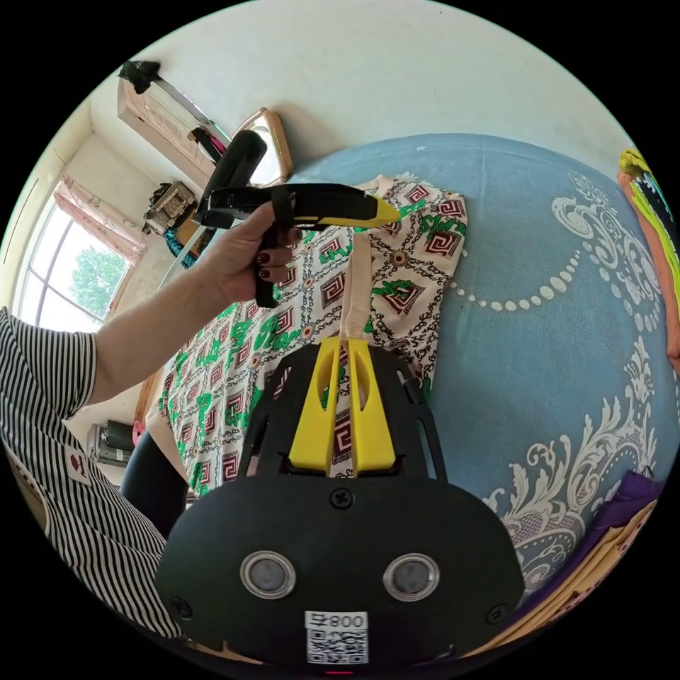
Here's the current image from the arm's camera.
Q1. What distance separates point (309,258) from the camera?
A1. 12.8 inches

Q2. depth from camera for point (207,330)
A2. 16.9 inches

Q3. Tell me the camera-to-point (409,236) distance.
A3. 9.0 inches

